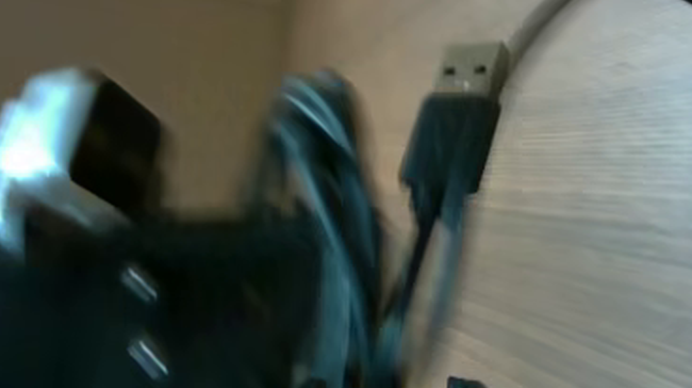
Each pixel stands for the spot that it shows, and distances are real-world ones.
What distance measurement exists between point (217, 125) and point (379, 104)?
0.454m

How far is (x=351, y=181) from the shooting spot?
0.160m

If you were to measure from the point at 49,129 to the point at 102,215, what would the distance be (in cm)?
3.3

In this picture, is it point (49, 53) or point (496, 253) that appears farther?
point (49, 53)

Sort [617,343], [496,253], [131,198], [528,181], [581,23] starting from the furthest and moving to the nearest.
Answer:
[496,253], [528,181], [581,23], [617,343], [131,198]

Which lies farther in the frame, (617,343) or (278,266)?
(617,343)

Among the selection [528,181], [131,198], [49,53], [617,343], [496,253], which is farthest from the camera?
[49,53]

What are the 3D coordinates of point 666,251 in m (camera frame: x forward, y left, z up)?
(0.231, -0.126, -0.023)

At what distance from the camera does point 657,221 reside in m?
0.237

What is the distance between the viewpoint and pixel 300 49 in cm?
82.8

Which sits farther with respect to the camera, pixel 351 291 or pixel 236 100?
pixel 236 100

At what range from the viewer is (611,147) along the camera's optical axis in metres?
0.262

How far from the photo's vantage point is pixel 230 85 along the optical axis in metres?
0.936

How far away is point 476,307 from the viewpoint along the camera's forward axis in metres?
0.364

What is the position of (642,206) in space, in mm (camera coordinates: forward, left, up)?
(245, -123, -5)

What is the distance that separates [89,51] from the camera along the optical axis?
2.908 ft

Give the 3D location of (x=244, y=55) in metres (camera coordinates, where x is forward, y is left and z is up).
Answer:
(0.938, 0.152, 0.210)

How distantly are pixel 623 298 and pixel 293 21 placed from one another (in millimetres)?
713

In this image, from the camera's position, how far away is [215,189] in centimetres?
93.8

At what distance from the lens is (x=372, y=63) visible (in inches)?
22.06

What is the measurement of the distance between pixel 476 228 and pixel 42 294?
0.263m

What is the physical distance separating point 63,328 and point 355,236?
75 millimetres
